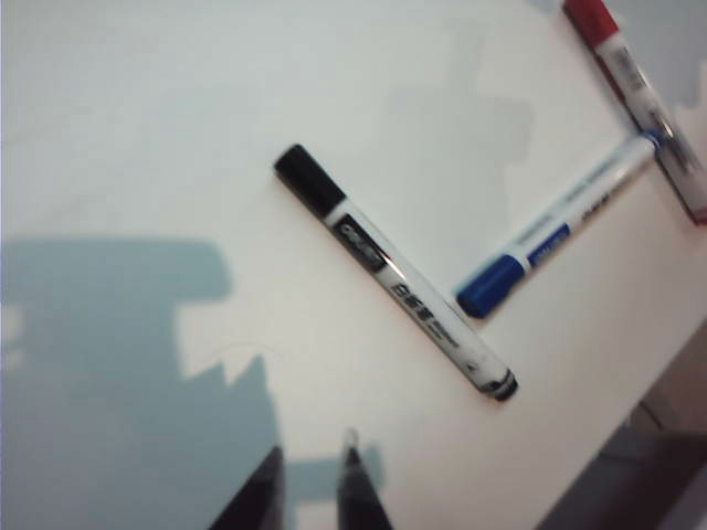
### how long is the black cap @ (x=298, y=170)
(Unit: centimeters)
3.0 centimetres

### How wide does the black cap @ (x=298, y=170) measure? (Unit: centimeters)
1.5 centimetres

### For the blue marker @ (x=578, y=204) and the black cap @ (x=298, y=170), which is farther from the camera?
The blue marker

